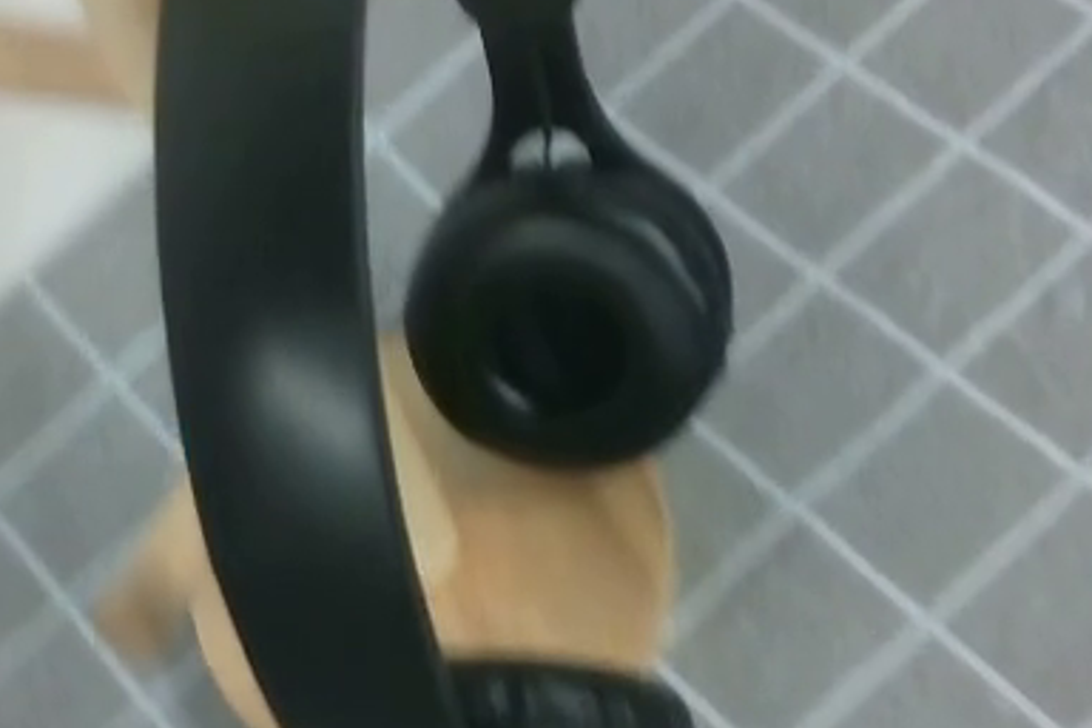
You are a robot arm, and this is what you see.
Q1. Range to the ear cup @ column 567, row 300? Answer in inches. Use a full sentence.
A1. The ear cup @ column 567, row 300 lies at roughly 13.3 inches from the camera.

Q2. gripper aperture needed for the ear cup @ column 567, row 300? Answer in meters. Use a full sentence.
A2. The true width of the ear cup @ column 567, row 300 is 0.066 meters.

